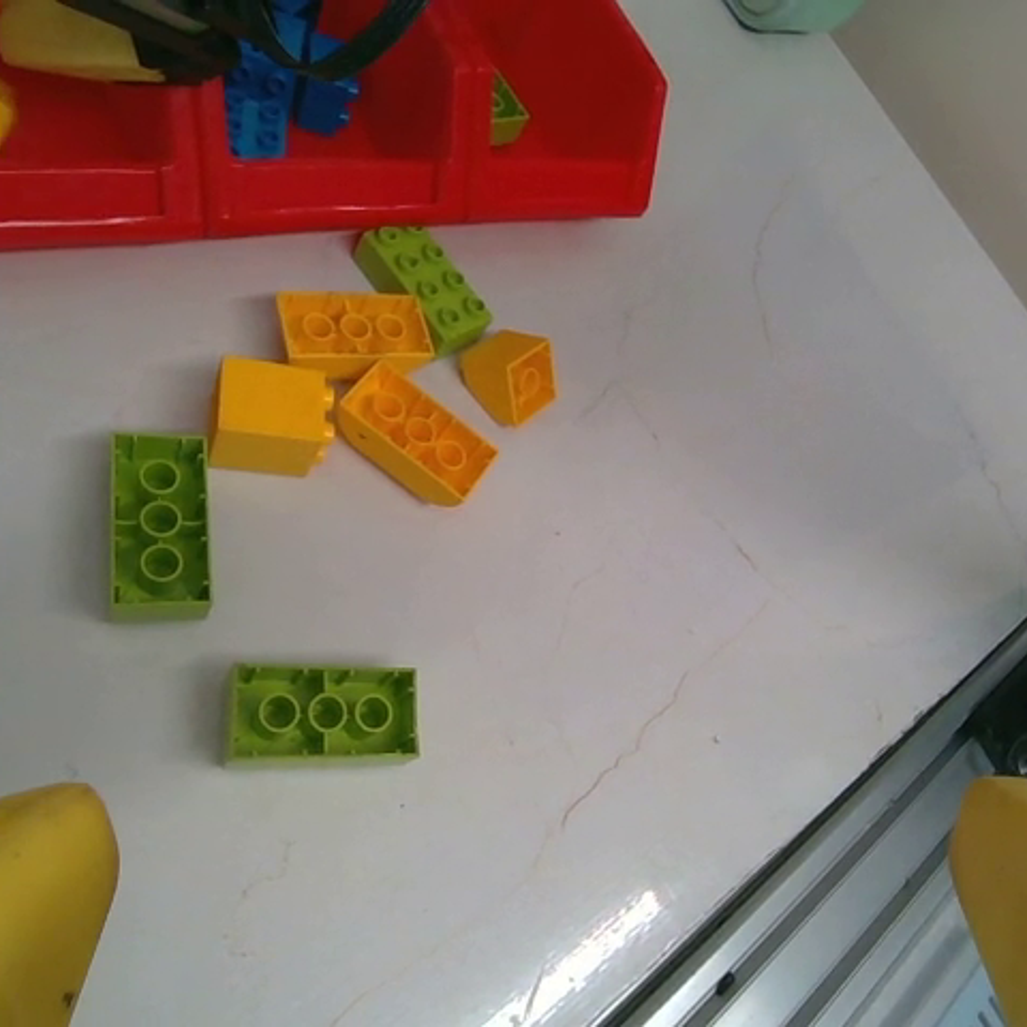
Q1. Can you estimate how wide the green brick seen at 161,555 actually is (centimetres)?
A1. 3.1 centimetres.

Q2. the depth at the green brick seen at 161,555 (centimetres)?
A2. 28.4 centimetres.

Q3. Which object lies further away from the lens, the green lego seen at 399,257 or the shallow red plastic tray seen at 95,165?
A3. The green lego.

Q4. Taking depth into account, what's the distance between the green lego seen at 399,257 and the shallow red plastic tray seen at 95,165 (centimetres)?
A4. 12.6 centimetres.

